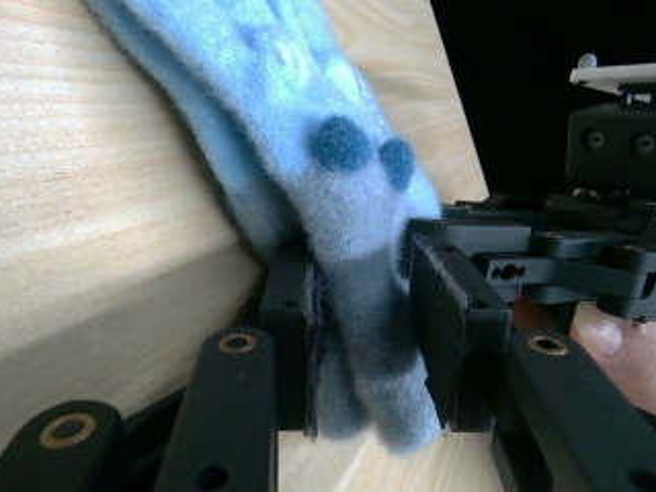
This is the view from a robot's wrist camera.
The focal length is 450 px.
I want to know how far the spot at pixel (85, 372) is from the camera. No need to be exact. approximately 7 cm
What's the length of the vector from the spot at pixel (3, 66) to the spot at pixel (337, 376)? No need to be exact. approximately 8 cm
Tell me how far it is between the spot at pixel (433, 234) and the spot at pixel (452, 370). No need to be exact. approximately 5 cm
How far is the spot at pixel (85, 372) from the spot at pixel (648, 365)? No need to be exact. approximately 18 cm
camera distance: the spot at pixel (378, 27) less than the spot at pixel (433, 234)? nope
